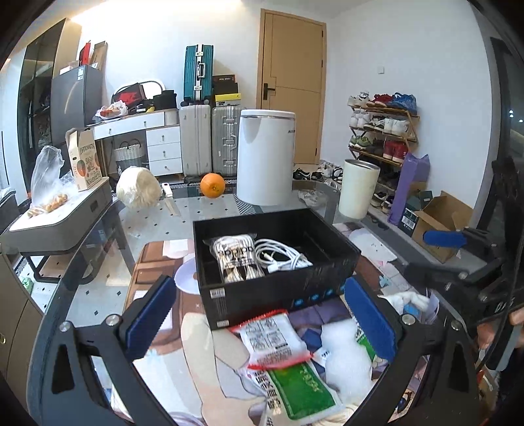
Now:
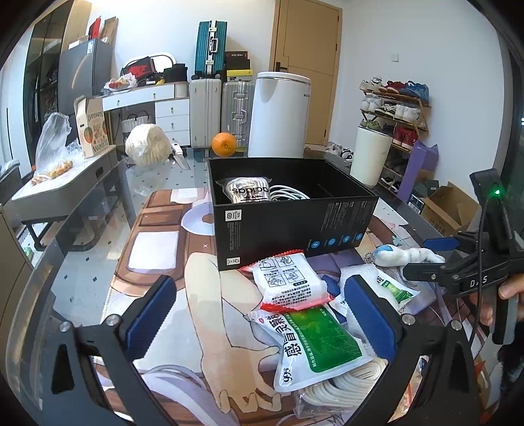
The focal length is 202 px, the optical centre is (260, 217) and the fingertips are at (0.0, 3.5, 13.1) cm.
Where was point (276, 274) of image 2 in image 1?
[260, 338]
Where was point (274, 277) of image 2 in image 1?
[259, 341]
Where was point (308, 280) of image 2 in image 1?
[289, 342]
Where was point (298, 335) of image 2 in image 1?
[278, 391]
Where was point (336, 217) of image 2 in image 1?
[317, 278]
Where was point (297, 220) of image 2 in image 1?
[279, 287]
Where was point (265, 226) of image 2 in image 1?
[248, 296]
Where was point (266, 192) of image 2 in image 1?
[251, 252]
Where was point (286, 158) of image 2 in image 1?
[269, 212]
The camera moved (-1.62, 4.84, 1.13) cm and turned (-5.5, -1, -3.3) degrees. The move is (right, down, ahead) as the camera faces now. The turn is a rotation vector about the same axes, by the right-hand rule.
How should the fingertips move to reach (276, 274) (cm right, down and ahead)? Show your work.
Same point in image 1: (260, 338)
Lens distortion: too large to triangulate
Estimated depth ≈ 16.1 cm
Right of the camera ≈ 1.3 cm
Down from the camera ≈ 4.7 cm
From the fingertips = (right, down, depth) - fingertips = (1.3, 4.7, 16.1) - (0.0, 3.5, 13.1) = (1.3, 1.2, 3.0) cm
Would closing now pinch that exact spot? no
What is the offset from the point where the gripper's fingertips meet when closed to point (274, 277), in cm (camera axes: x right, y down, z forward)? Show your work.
Same point in image 1: (259, 341)
Lens distortion: too large to triangulate
Estimated depth ≈ 15.8 cm
Right of the camera = (x - centre x) · depth / focal length = (274 - 260) · 15.8 / 202 = 1.1 cm
Down from the camera = (y - centre y) · depth / focal length = (277 - 217) · 15.8 / 202 = 4.7 cm
From the fingertips = (right, down, depth) - fingertips = (1.1, 4.7, 15.8) - (0.0, 3.5, 13.1) = (1.1, 1.2, 2.7) cm
Would closing now pinch that exact spot? no
